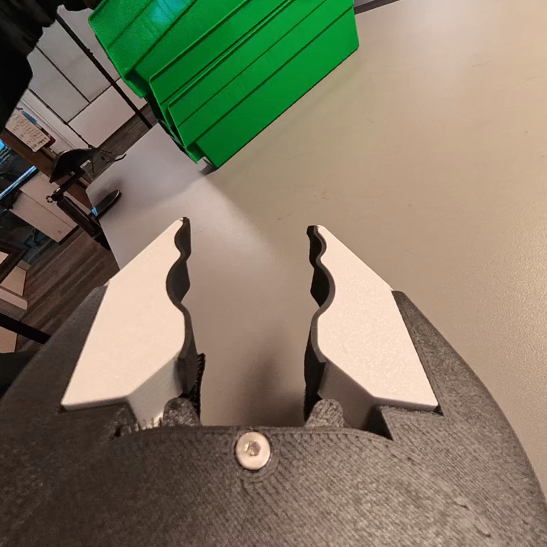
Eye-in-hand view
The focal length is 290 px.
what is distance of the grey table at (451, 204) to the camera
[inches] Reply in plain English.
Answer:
The estimated depth of the grey table at (451, 204) from the camera is 7 inches.
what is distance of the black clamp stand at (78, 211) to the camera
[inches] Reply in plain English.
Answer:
The estimated depth of the black clamp stand at (78, 211) from the camera is 22 inches.
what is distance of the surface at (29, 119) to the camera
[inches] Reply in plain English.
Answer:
The estimated depth of the surface at (29, 119) from the camera is 79 inches.
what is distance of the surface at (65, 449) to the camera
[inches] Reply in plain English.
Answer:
The estimated depth of the surface at (65, 449) from the camera is 2 inches.
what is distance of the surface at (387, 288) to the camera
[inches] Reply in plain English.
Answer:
The estimated depth of the surface at (387, 288) from the camera is 4 inches.
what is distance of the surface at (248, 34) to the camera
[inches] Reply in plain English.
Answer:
The estimated depth of the surface at (248, 34) from the camera is 12 inches.
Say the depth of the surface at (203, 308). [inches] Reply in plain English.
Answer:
From the viewpoint of this photo, the surface at (203, 308) is 10 inches away.
